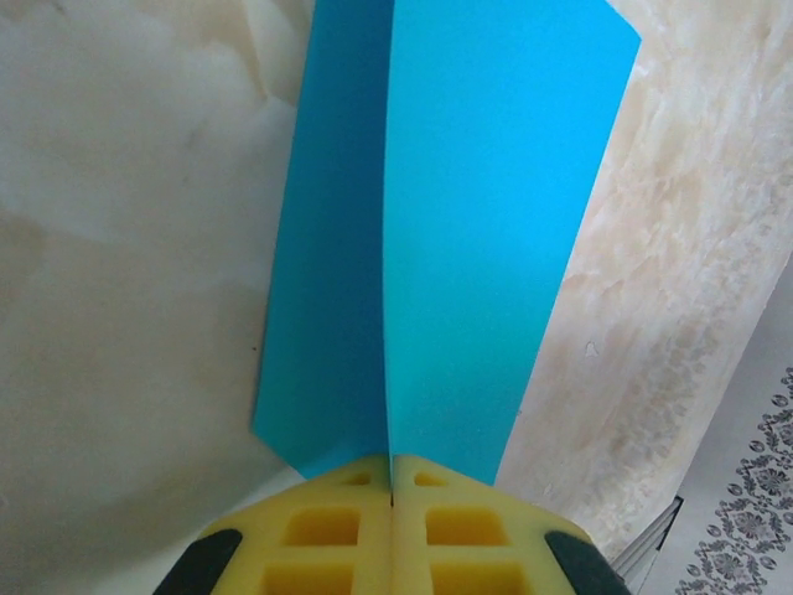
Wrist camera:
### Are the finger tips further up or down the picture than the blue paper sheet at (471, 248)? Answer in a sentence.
In the picture, the finger tips appear further down.

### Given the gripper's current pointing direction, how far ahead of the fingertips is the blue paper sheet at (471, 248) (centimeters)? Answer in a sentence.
To be level with the blue paper sheet at (471, 248), the gripper must still advance 3.1 centimeters.

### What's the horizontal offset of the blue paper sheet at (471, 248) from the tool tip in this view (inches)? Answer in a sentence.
In the left-right direction, the blue paper sheet at (471, 248) is displaced from the claw by 0.7 inches to the right.

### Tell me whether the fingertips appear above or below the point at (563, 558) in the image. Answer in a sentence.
In the image, the fingertips are above the point at (563, 558).

